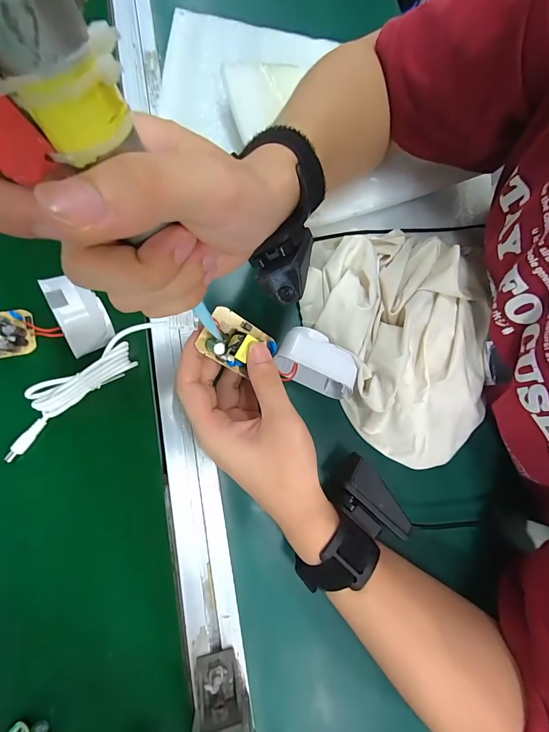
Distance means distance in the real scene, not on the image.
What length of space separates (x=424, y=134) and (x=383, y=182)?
0.194 feet

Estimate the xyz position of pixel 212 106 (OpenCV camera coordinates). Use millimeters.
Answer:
(-64, -267, 358)

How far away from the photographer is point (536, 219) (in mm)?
224

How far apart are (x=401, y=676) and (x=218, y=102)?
513 millimetres

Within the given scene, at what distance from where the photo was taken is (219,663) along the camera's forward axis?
0.26 metres

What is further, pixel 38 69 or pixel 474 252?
pixel 474 252

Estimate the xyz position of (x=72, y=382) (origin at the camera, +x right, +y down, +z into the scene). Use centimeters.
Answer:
(-15.6, 1.2, 26.8)

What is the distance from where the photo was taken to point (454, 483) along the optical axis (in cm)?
31.7

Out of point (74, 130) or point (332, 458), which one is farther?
point (332, 458)

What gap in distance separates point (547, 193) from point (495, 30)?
105 millimetres

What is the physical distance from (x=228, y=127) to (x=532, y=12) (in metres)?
0.26

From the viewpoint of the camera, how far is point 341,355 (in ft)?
0.93

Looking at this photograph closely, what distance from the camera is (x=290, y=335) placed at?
0.933ft

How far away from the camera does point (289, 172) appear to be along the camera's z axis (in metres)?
0.18

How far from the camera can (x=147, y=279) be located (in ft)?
0.45

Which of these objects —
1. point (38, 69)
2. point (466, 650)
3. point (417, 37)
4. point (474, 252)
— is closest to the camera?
point (38, 69)

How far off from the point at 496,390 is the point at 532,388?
0.06 metres

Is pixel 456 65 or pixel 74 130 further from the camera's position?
pixel 456 65

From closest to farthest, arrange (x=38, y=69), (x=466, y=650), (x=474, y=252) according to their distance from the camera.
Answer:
(x=38, y=69) < (x=466, y=650) < (x=474, y=252)

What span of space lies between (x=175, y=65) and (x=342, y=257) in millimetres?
275

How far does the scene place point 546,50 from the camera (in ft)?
0.67

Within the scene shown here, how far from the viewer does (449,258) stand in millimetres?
299

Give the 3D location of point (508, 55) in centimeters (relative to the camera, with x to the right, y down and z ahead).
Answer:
(14.6, -19.3, 21.6)
